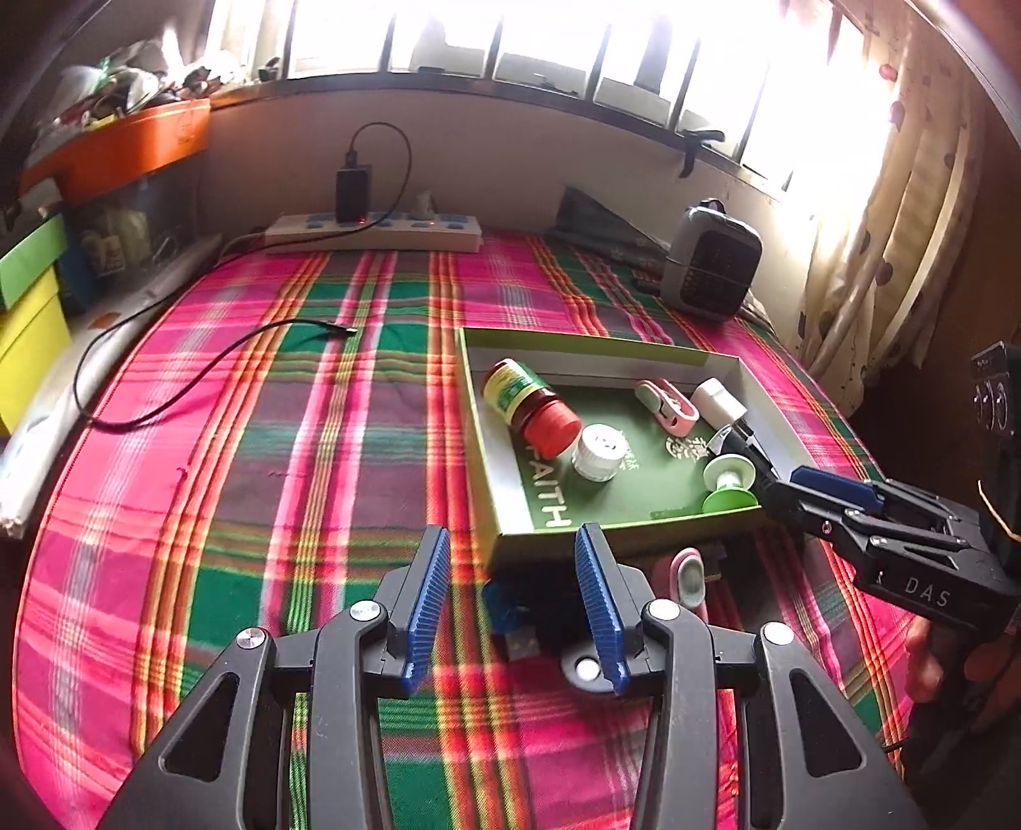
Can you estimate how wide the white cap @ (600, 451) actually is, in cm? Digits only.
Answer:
2.5
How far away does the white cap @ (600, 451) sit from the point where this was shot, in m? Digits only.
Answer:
0.205
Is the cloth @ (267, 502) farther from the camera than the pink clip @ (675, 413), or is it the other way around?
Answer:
pink clip
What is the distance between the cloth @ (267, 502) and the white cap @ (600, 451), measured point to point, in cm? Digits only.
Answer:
17.5
